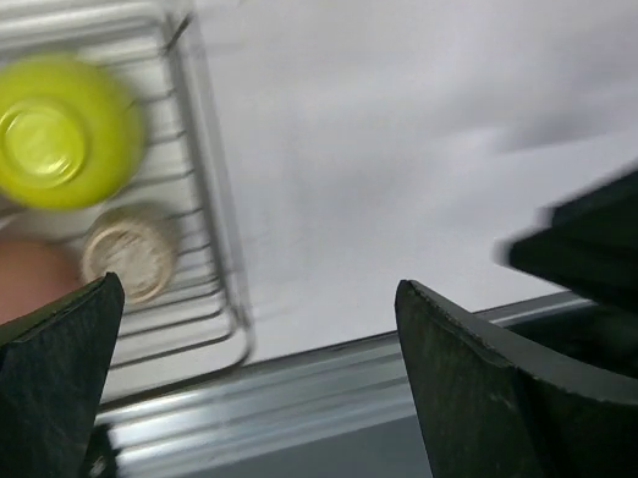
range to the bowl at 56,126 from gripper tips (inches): 8.2
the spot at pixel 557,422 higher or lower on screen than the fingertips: lower
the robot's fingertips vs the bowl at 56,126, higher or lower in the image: lower
